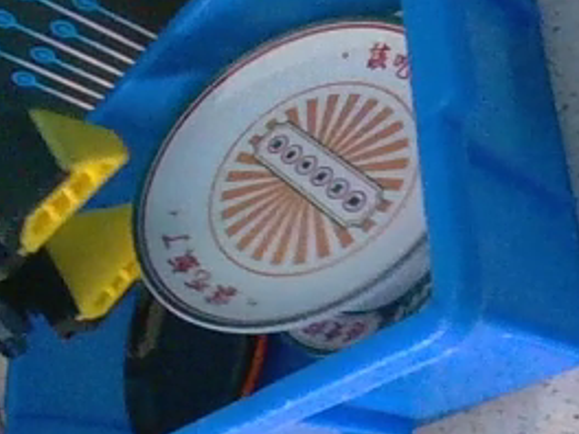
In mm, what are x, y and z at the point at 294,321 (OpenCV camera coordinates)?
(3, 46, 380)

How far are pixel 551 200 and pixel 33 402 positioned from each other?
344mm

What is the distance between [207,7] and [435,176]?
8.91 inches

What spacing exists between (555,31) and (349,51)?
0.103 m

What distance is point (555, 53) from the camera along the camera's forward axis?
0.381m

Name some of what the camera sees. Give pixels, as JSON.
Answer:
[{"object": "bin", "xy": [470, 42]}]

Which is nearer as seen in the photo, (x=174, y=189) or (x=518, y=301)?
(x=518, y=301)

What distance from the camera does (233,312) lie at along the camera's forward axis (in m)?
0.407

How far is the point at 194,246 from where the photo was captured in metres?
0.441

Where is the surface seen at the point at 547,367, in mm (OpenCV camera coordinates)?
(97, 57, 313)

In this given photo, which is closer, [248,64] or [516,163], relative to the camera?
[516,163]

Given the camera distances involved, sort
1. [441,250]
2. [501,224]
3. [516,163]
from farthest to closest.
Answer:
[516,163], [501,224], [441,250]

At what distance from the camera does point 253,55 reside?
466 millimetres

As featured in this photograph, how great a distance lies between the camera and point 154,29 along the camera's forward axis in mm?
690

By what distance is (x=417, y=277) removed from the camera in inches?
14.33

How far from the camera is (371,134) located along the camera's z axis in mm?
423

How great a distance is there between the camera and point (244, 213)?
0.446 m

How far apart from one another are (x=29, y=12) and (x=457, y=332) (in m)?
0.524
